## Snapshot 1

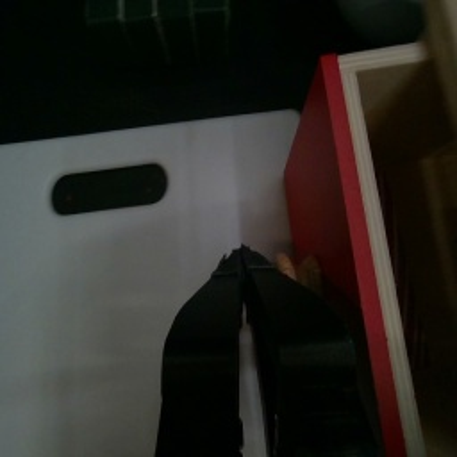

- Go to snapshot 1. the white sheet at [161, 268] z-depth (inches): 7.2
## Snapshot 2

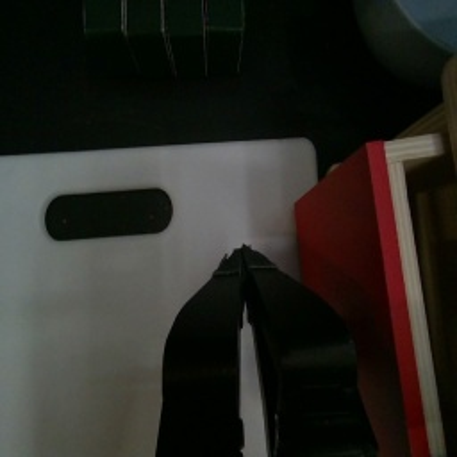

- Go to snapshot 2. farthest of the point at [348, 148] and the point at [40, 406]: point at [348, 148]
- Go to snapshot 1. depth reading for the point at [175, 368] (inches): 2.8
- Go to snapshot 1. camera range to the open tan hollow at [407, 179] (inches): 7.3
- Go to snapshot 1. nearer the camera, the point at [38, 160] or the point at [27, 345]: point at [27, 345]
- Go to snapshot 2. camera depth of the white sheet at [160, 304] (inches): 7.0
